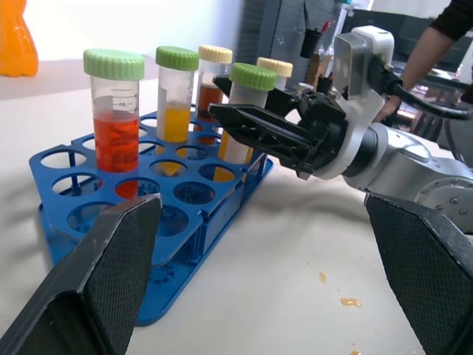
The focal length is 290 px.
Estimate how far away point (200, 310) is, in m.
0.168
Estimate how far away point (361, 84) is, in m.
0.203
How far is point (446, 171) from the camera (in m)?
0.233
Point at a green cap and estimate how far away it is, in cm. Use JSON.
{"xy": [111, 64], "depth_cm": 16.1}
